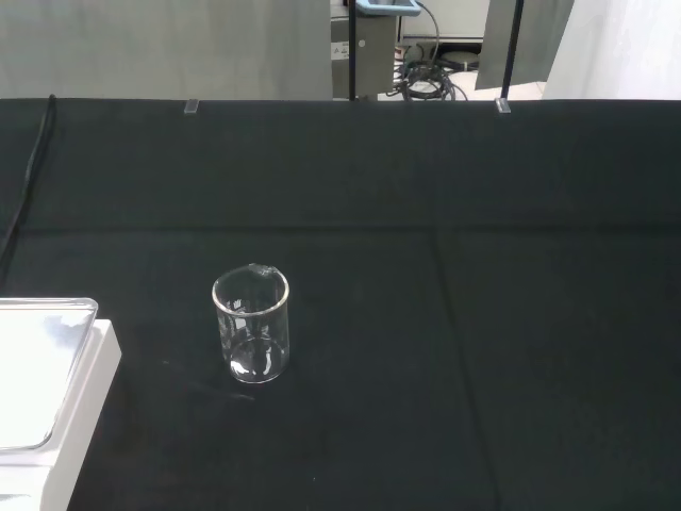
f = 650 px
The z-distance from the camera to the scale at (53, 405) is 53 centimeters.
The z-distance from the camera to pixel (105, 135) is 97 centimeters.
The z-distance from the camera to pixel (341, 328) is 68 centimeters.
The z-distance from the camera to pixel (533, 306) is 71 centimeters.
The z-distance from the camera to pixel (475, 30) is 259 centimeters.
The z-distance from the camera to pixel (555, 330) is 68 centimeters.
